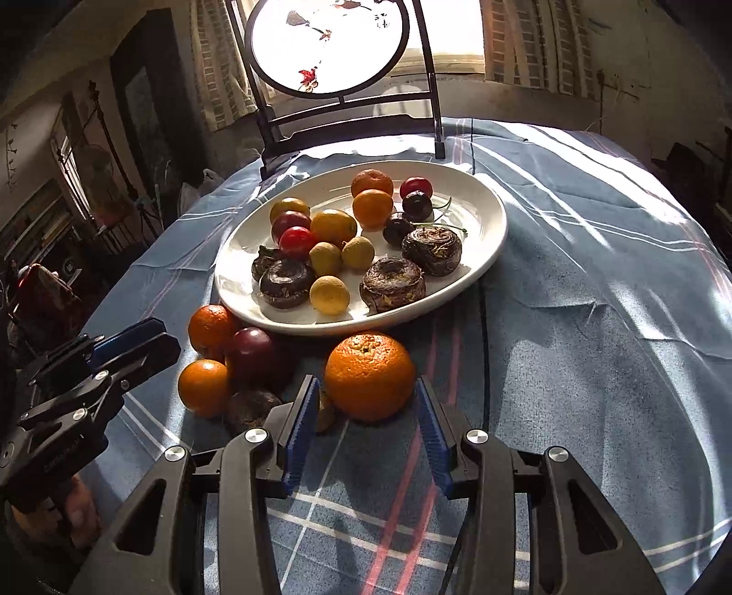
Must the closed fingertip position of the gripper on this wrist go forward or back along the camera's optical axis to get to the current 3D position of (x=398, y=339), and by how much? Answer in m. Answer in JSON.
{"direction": "forward", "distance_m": 0.045}

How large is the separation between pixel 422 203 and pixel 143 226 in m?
2.391

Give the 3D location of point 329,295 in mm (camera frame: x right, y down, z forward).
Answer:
(-25, -10, 177)

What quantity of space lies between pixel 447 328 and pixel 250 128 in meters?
1.417

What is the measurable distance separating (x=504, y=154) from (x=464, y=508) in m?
0.473

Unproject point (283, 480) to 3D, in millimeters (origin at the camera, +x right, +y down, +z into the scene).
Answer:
(-23, 46, 64)

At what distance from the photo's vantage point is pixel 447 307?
0.590 feet

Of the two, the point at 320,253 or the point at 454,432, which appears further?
the point at 320,253

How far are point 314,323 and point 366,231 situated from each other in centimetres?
11.1

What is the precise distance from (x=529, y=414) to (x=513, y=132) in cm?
61.3

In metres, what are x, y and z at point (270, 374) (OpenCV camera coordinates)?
(-0.055, 0.035, 0.150)

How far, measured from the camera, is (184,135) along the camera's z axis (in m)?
1.104

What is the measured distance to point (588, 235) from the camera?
8.27 inches

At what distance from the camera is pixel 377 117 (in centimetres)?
43.3

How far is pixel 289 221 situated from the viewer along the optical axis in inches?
9.09

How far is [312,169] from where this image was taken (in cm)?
44.3

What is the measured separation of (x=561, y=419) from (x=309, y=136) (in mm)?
591

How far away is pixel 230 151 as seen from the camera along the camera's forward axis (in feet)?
3.844

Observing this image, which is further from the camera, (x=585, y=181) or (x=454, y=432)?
(x=585, y=181)

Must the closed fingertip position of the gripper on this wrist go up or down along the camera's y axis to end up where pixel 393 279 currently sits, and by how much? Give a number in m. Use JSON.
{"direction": "up", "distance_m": 0.056}

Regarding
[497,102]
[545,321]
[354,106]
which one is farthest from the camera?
[497,102]

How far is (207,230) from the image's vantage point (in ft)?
1.201

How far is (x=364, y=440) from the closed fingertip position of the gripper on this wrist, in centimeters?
3.0

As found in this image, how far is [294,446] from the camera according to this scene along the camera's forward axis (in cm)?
7.8

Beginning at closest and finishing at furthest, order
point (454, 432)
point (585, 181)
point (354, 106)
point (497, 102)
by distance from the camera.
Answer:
point (454, 432) → point (585, 181) → point (354, 106) → point (497, 102)

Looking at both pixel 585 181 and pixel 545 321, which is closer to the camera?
pixel 545 321

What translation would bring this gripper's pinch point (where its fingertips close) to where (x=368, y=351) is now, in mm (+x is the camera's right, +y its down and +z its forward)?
(-1, -18, 1)
